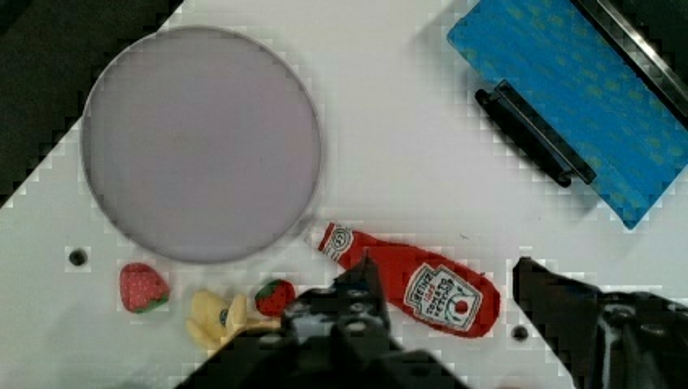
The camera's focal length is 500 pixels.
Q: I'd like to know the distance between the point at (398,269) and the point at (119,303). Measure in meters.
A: 0.294 metres
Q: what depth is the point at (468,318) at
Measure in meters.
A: About 0.494 metres.
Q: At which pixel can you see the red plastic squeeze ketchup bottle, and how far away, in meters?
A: (411,281), 0.496 metres
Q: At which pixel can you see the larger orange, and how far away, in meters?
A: I don't see the larger orange anywhere in the frame.
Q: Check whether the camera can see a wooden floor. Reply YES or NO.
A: NO
